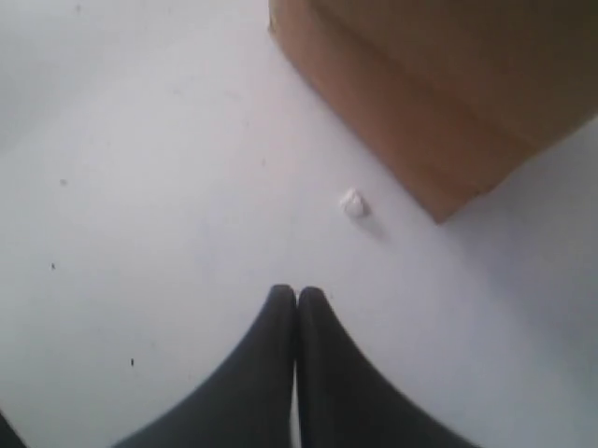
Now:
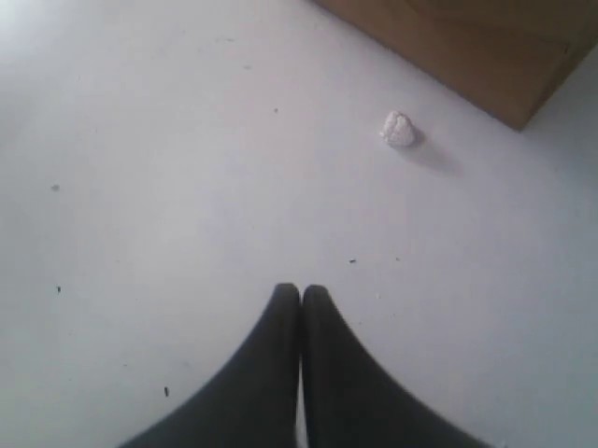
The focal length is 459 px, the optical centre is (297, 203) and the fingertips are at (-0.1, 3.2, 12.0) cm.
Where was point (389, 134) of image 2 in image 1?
[347, 205]
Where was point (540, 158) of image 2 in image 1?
[449, 248]
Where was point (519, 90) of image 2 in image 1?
[444, 201]
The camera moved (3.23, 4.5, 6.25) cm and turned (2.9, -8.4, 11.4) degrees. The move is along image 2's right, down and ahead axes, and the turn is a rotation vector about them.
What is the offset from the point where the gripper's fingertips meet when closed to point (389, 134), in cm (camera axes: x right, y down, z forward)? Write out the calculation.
Same point in image 1: (347, 205)
Lens distortion: small
Corrected for the turn = (347, 205) rotated by (-2.9, 8.4, -11.4) degrees = (418, 211)
Parallax in y = 211 − 134 = 77 px
Pixels from centre = 211 − 203 = 8 px
Depth = (focal length × move down − pixels from centre × move ahead) ÷ parallax = (459 × 4.5 − 8 × 6.25) ÷ 77 = (2065.5 − 50) ÷ 77 = 2015.5 ÷ 77 = 26.2 cm
Right of the camera = (x − centre x) × depth ÷ focal length = (389 − 297) × 26.2 ÷ 459 = 5.3 cm
Down from the camera = (y − centre y) × depth ÷ focal length = (134 − 203) × 26.2 ÷ 459 = -3.9 cm
Offset = (right, down, depth) − fingertips = (5.3, -3.9, 26.2) − (-0.1, 3.2, 12.0) = (5.4, -7.1, 14.2) cm
Between the fingers? no
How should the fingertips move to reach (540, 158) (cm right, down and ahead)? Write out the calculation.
Same point in image 1: (449, 248)
Lens distortion: small
Corrected for the turn = (449, 248) rotated by (-2.9, 8.4, -11.4) degrees = (538, 235)
Parallax in y = 235 − 158 = 77 px
Pixels from centre = 235 − 203 = 32 px
Depth = (focal length × move down − pixels from centre × move ahead) ÷ parallax = (459 × 4.5 − 32 × 6.25) ÷ 77 = (2065.5 − 200) ÷ 77 = 1865.5 ÷ 77 = 24.2 cm
Right of the camera ≈ 12.6 cm
Down from the camera ≈ -2.4 cm
Offset = (right, down, depth) − fingertips = (12.6, -2.4, 24.2) − (-0.1, 3.2, 12.0) = (12.7, -5.6, 12.2) cm
Between the fingers? no
